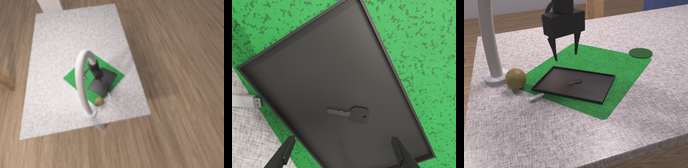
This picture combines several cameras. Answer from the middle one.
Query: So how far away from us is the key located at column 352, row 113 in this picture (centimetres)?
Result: Close to 20.4 centimetres.
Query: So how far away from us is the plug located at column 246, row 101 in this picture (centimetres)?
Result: Close to 20.1 centimetres.
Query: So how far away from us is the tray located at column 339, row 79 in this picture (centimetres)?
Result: Close to 18.9 centimetres.
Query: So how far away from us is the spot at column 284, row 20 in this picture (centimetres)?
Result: Close to 16.8 centimetres.
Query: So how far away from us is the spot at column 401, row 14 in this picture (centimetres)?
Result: Close to 16.0 centimetres.
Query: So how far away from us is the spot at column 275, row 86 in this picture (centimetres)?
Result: Close to 19.6 centimetres.
